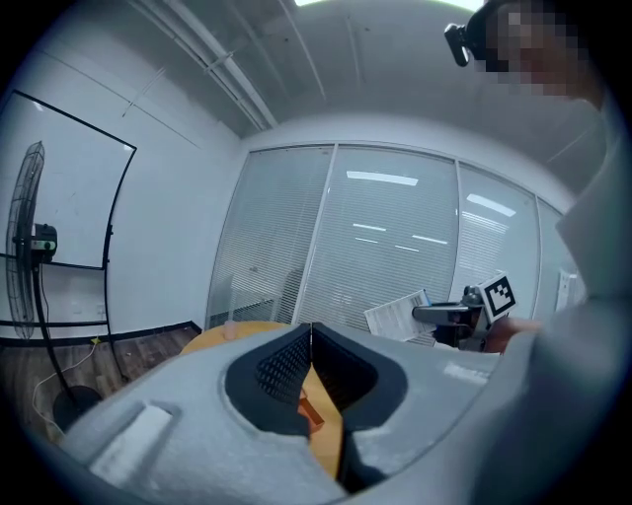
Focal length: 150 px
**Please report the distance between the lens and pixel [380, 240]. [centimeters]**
109.5

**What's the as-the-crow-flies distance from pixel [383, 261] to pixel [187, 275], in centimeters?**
208.2

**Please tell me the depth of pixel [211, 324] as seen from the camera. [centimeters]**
152.7

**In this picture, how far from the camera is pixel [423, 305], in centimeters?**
25.5

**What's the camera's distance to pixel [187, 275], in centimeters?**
143.6

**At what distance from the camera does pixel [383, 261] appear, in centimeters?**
106.8

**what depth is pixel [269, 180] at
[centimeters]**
151.4

